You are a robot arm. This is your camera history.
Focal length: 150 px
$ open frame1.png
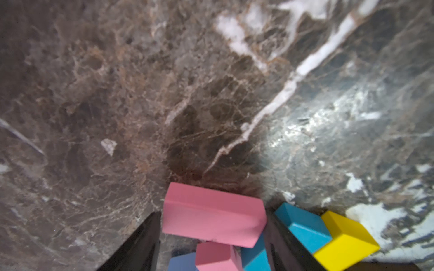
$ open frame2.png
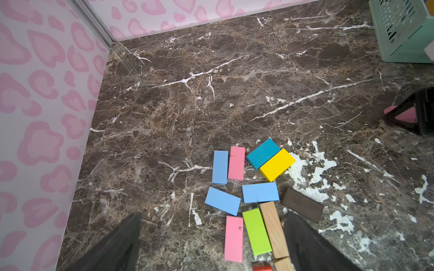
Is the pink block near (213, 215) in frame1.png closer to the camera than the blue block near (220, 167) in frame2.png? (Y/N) Y
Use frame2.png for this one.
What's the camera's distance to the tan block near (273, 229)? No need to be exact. 25 centimeters
